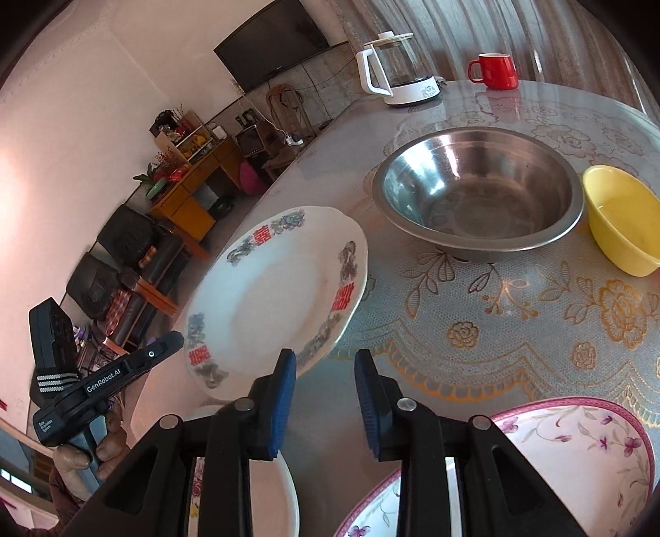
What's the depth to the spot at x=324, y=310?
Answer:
7.9 in.
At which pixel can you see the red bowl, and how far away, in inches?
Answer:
No red bowl in view, so I can't say.
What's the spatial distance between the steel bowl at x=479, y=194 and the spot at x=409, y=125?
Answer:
9.8 in.
